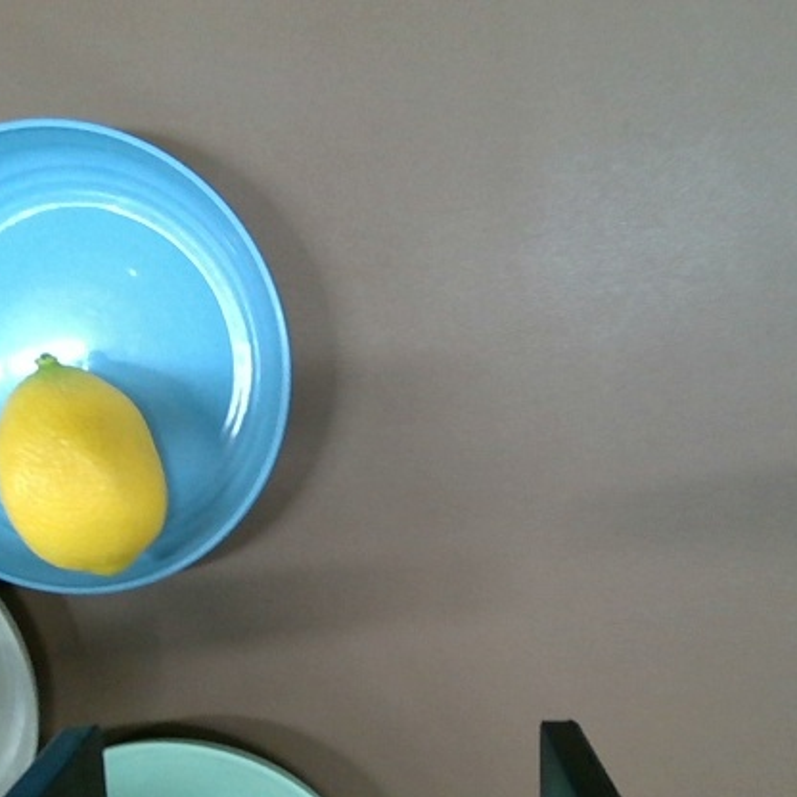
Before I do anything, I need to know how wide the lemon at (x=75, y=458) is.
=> About 7.6 centimetres.
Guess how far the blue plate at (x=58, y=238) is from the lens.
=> I'd estimate 31.8 centimetres.
